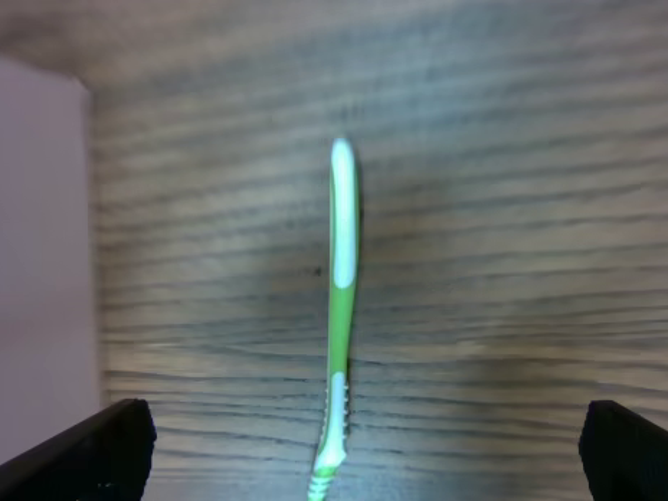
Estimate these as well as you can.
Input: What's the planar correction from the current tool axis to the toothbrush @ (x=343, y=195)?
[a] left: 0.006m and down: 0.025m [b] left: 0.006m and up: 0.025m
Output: b
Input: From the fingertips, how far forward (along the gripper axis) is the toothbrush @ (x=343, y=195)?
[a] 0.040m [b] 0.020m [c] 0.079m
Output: c
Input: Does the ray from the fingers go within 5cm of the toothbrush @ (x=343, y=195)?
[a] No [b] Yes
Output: b
